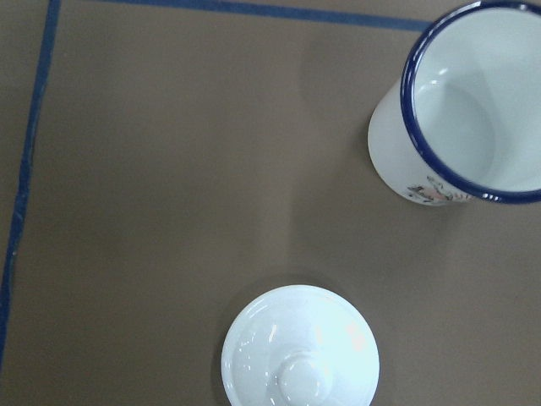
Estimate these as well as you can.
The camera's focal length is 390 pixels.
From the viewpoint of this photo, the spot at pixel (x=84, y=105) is 29 cm away.
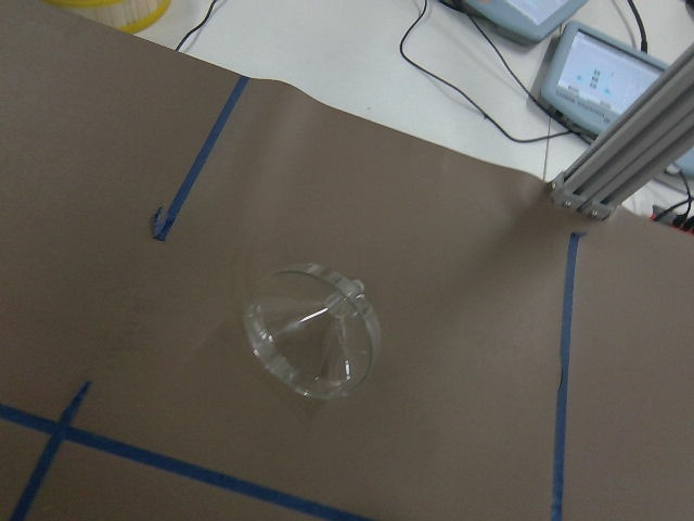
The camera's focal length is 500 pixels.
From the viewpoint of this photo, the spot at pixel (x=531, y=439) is 43 cm away.
